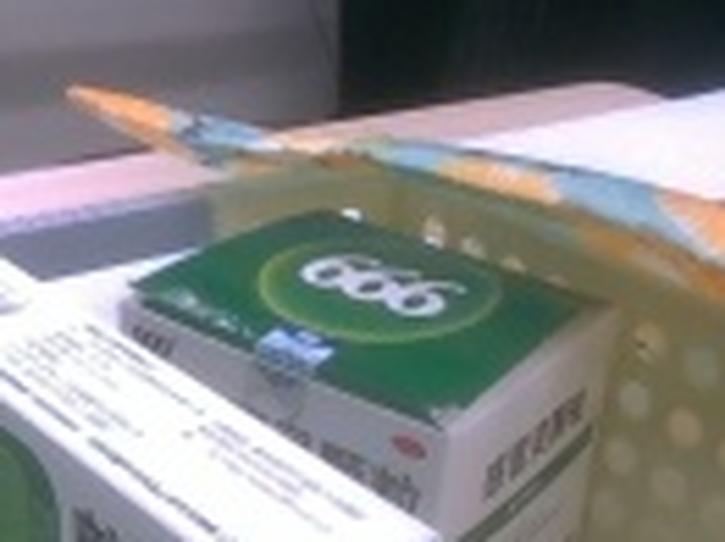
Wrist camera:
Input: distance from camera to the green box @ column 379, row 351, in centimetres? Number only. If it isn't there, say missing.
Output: 24.2
